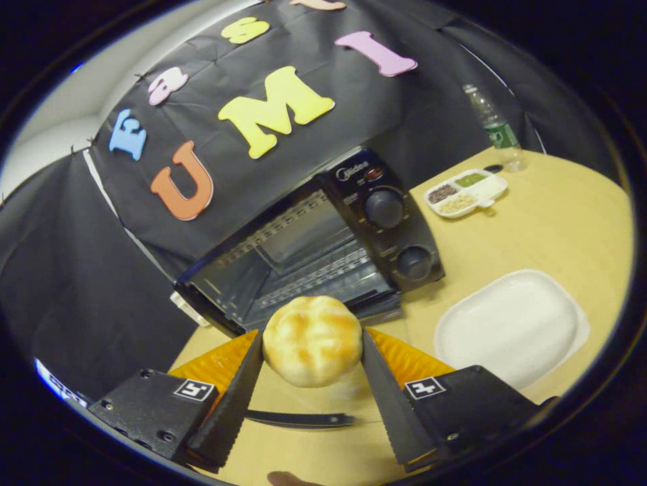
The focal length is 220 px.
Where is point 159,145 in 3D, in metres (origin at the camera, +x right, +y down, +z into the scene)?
(-0.695, -0.488, 0.639)

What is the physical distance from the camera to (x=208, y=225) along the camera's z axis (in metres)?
0.78

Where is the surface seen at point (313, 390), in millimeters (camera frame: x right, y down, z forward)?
(-9, 207, 210)

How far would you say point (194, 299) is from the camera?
314 millimetres

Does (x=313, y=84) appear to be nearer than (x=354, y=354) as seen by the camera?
No

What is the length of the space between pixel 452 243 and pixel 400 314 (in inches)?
5.93

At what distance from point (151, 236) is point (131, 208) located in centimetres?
21.1

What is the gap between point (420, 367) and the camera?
0.08 meters

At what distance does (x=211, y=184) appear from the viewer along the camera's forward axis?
0.71m

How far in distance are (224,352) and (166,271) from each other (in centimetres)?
107.2

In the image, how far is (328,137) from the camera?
0.61m

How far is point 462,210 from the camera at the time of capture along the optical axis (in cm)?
32.2

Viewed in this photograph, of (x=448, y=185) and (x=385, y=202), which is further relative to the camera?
(x=448, y=185)

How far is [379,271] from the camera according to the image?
24.9 cm

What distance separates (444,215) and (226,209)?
71.4 centimetres

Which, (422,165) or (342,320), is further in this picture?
(422,165)

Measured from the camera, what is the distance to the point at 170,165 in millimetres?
681
